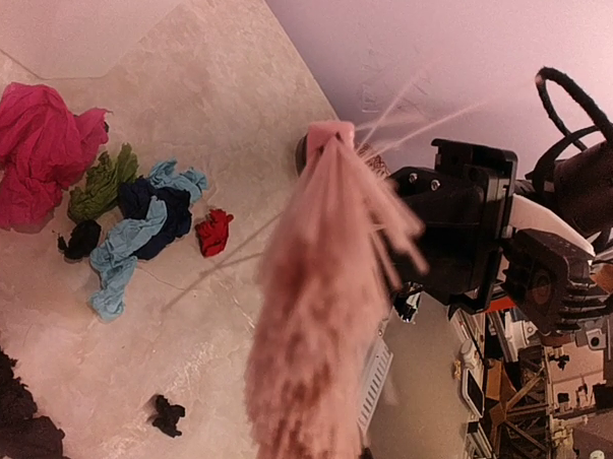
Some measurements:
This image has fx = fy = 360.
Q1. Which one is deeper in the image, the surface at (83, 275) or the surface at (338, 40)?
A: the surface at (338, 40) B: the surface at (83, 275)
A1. A: the surface at (338, 40)

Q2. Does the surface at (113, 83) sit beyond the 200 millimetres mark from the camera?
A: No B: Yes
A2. B: Yes

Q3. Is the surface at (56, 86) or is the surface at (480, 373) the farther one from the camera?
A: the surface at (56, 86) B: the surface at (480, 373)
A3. B: the surface at (480, 373)

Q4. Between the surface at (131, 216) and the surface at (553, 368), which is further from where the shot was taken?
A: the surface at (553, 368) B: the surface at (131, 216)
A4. A: the surface at (553, 368)

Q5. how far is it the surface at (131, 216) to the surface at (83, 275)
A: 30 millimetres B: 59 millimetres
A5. B: 59 millimetres

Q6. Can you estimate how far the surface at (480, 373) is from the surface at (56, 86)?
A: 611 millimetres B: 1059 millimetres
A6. B: 1059 millimetres

